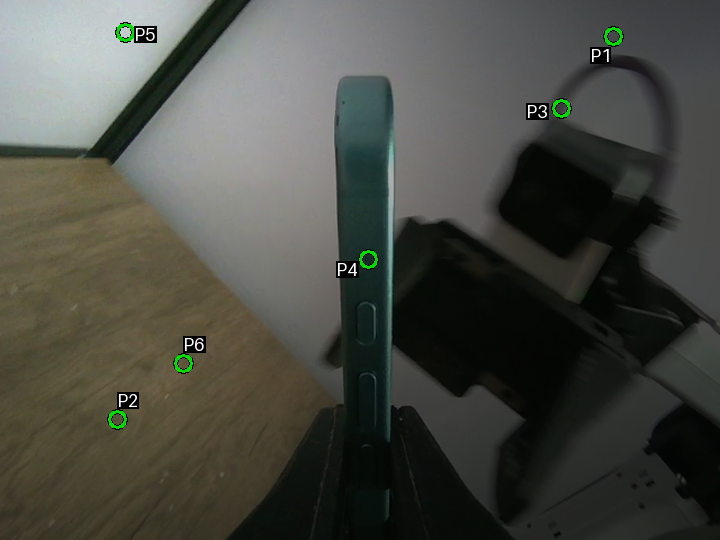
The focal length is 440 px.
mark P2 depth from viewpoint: 40.5 cm
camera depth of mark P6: 52.1 cm
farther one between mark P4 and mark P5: mark P5
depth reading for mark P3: 62.7 cm
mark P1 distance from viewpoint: 59.7 cm
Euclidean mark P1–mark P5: 65.3 cm
